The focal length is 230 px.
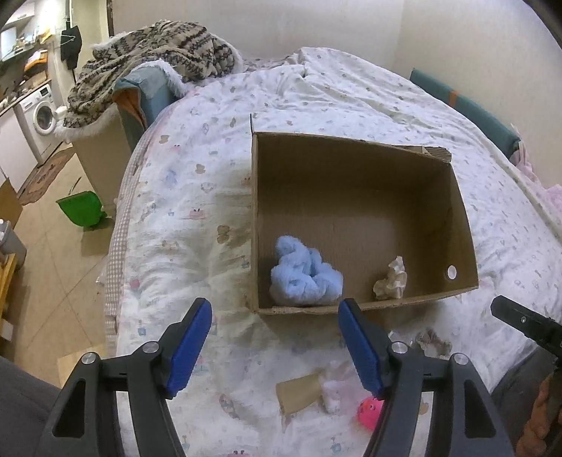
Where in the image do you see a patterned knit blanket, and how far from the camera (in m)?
(146, 63), 0.403 m

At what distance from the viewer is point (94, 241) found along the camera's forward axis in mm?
852

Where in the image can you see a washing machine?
[41,116]

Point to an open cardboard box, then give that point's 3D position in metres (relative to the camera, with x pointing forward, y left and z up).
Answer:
[461,209], at (0.248, -0.250, 0.030)

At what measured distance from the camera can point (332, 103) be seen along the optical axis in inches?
29.70

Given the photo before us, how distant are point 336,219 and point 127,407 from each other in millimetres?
365

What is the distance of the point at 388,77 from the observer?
0.979 meters

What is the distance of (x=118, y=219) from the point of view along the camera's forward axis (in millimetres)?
336

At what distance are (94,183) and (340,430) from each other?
42.46 inches

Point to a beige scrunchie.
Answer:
(390, 280)

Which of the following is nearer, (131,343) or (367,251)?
(131,343)

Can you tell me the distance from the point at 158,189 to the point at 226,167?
0.140 m

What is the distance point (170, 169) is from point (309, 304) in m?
0.313

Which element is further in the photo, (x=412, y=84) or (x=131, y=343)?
(x=412, y=84)

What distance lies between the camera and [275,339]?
9.16 inches

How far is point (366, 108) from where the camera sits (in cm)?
77.2

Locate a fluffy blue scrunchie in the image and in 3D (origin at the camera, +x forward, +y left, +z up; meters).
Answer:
(305, 277), at (0.238, -0.026, -0.052)

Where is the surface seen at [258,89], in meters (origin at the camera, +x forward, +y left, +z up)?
(0.763, 0.082, 0.533)

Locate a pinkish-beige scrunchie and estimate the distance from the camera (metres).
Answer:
[432, 340], 0.229 metres

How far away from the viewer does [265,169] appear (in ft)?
0.977

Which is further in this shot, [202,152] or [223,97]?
[223,97]

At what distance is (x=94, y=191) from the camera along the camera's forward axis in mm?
787

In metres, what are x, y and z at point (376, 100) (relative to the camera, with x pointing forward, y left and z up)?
(0.809, -0.407, 0.543)
